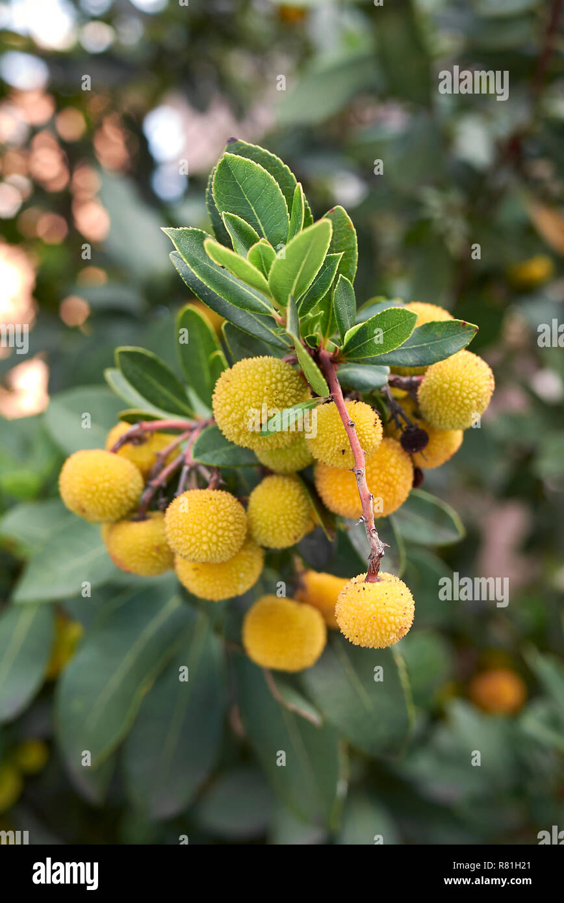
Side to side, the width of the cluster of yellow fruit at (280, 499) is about 8.6 cm.
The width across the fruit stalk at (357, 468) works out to 0.2 cm.
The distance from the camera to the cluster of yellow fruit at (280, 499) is 18.1 cm.
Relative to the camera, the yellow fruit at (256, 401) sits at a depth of 16.6 cm.
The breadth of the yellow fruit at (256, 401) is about 1.9 cm.
